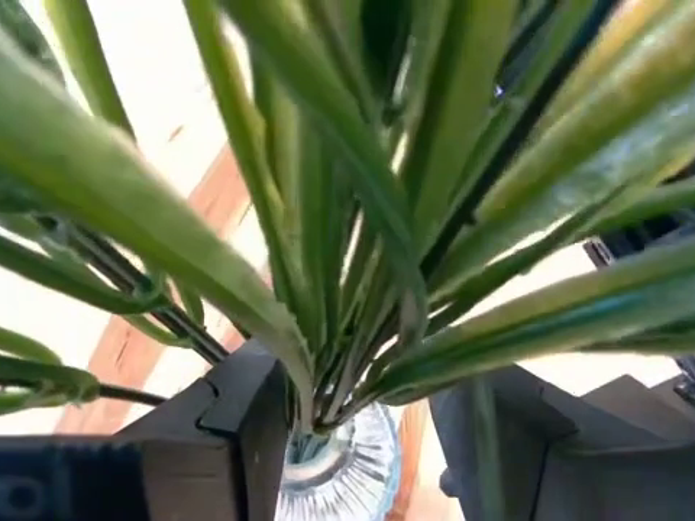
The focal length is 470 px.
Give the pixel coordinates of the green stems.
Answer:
(335, 217)

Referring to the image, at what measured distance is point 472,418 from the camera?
0.262 feet

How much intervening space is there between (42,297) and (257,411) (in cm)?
27.2

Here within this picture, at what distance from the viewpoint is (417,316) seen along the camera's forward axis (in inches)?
3.57

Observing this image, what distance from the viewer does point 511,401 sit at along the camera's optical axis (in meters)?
0.070

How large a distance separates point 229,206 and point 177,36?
203 mm

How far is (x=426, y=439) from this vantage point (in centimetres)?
23.4

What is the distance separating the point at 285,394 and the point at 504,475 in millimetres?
39

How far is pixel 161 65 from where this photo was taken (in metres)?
0.388

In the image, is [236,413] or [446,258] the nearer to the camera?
[236,413]

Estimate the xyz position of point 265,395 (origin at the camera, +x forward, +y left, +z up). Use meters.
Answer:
(0.071, 0.013, -0.021)

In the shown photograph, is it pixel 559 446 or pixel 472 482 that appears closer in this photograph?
pixel 559 446

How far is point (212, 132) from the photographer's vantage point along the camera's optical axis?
0.345 m

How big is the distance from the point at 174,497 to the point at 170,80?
0.401 metres

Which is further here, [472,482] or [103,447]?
[472,482]

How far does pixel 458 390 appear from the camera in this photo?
85 mm

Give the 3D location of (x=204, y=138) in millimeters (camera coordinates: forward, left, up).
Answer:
(343, 106, 91)

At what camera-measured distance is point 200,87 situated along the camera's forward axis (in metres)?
0.371
